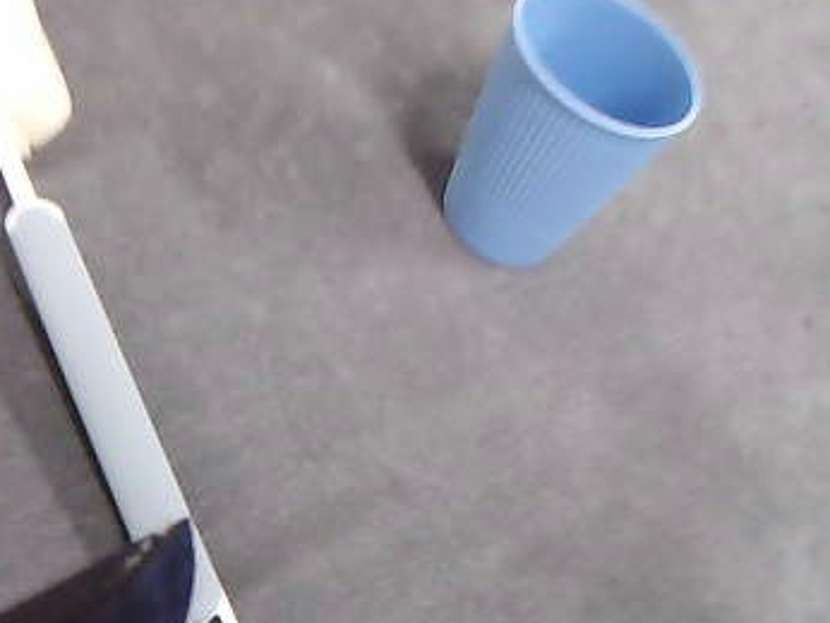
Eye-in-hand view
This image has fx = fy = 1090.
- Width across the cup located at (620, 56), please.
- 3 inches
